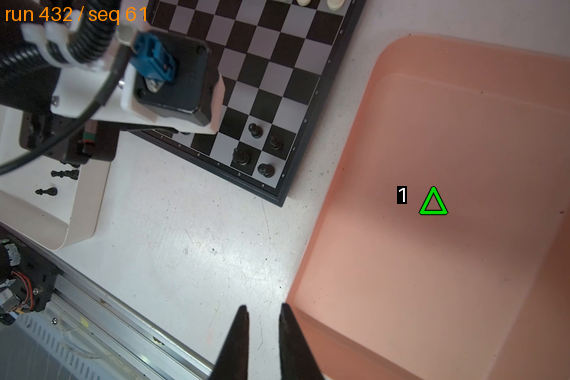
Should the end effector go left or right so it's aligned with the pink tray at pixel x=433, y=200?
Right

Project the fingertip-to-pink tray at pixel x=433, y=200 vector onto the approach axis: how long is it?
Roughly 0.110 meters

